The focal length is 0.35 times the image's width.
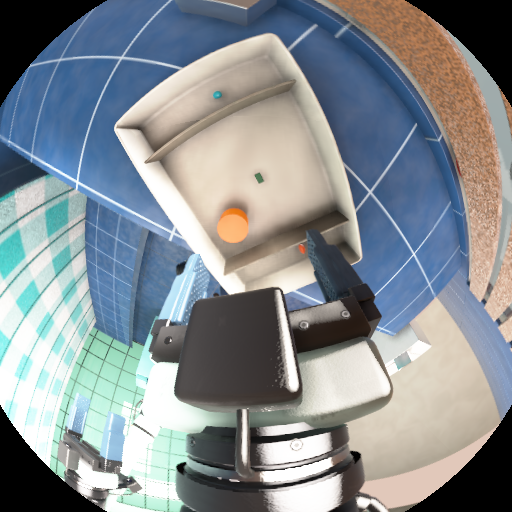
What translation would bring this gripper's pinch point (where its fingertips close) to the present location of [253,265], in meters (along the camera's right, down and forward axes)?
(-0.003, 0.015, 0.102)

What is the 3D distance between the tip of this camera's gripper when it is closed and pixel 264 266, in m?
0.106

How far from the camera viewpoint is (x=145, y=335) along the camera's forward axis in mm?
1851

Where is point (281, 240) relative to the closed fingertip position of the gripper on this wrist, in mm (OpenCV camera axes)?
(33, -18, 63)

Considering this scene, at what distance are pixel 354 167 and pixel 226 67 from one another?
19.5 centimetres

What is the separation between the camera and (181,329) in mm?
74

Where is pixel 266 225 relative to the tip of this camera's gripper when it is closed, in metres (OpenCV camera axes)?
(0.015, -0.038, 0.068)

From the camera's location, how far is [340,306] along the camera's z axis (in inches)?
2.63

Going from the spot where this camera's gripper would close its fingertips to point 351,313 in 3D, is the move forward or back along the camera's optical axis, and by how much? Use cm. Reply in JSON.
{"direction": "back", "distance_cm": 9.6}

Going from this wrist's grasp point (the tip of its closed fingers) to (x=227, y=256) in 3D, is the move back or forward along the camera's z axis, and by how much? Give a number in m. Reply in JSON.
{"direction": "forward", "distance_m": 0.092}

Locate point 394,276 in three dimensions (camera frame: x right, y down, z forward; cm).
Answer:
(29.5, 4.4, 29.9)

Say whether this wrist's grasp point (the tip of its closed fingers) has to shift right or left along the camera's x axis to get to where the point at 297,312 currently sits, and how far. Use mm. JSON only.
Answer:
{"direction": "right", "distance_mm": 18}

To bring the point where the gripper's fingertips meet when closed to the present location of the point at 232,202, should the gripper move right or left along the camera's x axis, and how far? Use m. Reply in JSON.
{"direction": "left", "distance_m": 0.027}

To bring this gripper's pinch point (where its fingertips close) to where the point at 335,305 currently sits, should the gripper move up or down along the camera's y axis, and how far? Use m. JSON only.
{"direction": "down", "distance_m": 0.022}

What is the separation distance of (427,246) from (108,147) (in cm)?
59.5

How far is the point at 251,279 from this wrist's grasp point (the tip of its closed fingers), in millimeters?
123

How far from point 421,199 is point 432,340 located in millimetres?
3352

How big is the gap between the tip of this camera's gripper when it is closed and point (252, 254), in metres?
0.070

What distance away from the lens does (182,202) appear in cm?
19.7

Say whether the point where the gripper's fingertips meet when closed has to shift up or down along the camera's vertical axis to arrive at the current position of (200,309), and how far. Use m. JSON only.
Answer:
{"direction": "down", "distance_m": 0.018}
